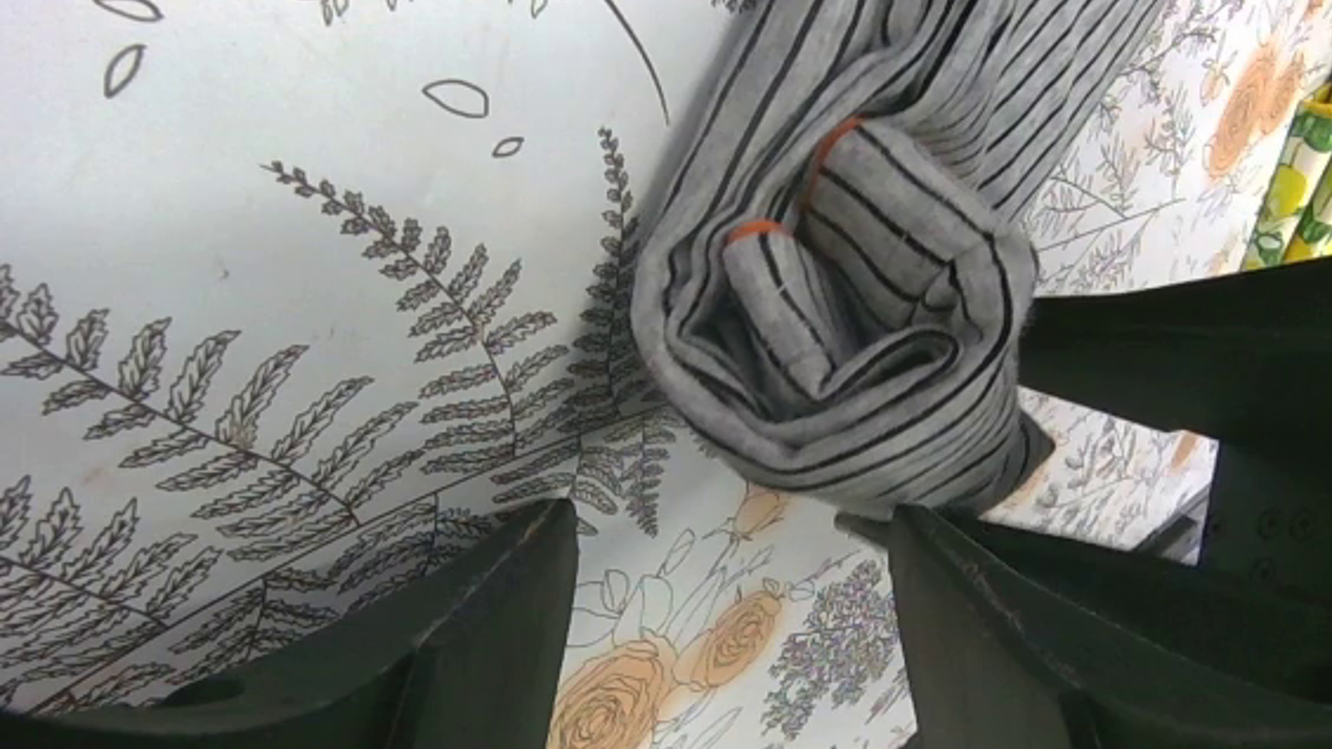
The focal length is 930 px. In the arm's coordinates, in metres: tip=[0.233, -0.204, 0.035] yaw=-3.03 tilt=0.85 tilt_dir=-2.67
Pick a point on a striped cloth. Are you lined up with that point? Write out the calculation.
Striped cloth: at (837, 272)
Where the gripper would land if lowered straight down: (640, 464)
Offset right in the picture: about 0.024 m
Offset up in the picture: about 0.036 m
Picture right, in the arm's axes = (cos(yaw), sin(yaw)) = (cos(-3.03), sin(-3.03)) = (-0.994, -0.111)
Picture up, in the arm's axes = (-sin(yaw), cos(yaw)) = (0.111, -0.994)
Move = offset right * picture right + offset up * picture up = 0.024 * (-0.994, -0.111) + 0.036 * (0.111, -0.994) = (-0.020, -0.038) m
New position = tip + move = (0.233, -0.204) + (-0.020, -0.038) = (0.213, -0.242) m
Distance to move = sqrt((-0.020)^2 + (-0.038)^2) = 0.043 m
Lined up (within 0.02 m)? 0.043 >= 0.02, so no
